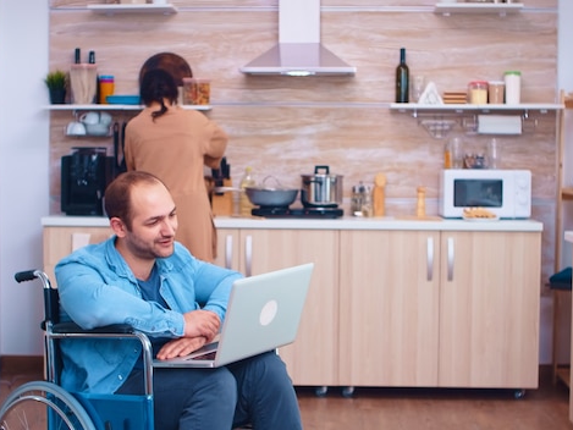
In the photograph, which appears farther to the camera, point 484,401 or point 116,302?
point 484,401

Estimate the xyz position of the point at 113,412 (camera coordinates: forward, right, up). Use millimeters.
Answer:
(2620, -423, -481)

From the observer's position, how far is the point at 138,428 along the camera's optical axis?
258 cm

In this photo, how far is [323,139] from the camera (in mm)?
5526

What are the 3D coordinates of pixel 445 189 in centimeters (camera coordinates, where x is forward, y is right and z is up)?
(526, 77, 12)

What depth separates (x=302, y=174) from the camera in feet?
18.2

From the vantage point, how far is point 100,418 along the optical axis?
2643 mm

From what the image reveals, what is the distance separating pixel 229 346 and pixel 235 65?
10.2 feet

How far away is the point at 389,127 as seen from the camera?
5511 millimetres

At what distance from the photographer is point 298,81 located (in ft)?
18.1

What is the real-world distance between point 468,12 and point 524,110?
1.87 feet

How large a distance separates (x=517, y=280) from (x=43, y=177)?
2.46 metres

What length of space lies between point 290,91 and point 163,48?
27.1 inches

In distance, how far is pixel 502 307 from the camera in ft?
16.7

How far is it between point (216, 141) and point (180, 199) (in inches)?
13.7

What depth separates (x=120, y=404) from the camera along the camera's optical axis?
260 centimetres

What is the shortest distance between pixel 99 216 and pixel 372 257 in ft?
4.34

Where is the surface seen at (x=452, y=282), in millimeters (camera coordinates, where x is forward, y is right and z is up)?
(5081, 783, -320)

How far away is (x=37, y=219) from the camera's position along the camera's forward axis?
5597mm

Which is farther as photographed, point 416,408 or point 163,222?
point 416,408
